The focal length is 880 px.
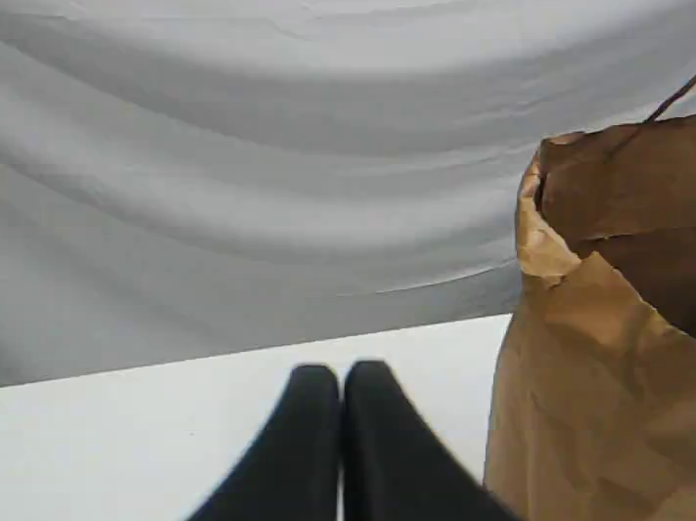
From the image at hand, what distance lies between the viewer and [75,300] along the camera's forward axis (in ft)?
4.72

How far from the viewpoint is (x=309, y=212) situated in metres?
1.42

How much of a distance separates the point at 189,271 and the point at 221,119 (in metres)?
0.29

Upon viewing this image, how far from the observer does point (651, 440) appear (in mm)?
312

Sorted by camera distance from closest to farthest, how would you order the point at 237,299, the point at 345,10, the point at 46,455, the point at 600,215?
the point at 600,215 < the point at 46,455 < the point at 345,10 < the point at 237,299

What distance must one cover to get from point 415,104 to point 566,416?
1019 millimetres

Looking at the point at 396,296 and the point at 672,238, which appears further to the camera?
the point at 396,296

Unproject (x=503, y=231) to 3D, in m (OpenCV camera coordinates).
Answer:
(0.274, -0.052, 1.560)

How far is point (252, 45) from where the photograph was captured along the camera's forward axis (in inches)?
48.04

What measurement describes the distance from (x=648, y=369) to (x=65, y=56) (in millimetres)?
1060

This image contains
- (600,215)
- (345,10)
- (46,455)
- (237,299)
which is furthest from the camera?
(237,299)

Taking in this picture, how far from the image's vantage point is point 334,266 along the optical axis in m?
1.51

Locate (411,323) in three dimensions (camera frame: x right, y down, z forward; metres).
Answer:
(0.118, 0.116, 1.642)

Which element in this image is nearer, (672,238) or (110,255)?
(672,238)

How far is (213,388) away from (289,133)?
668 millimetres

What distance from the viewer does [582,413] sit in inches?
13.22

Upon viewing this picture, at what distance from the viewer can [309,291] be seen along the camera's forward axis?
1544 mm

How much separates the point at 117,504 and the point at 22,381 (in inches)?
37.76

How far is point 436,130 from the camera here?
53.71 inches

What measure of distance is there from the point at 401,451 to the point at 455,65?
1256mm

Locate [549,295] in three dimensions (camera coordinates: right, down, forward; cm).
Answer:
(8.2, 1.4, 36.2)

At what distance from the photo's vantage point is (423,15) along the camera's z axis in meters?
1.25

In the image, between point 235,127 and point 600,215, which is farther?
point 235,127
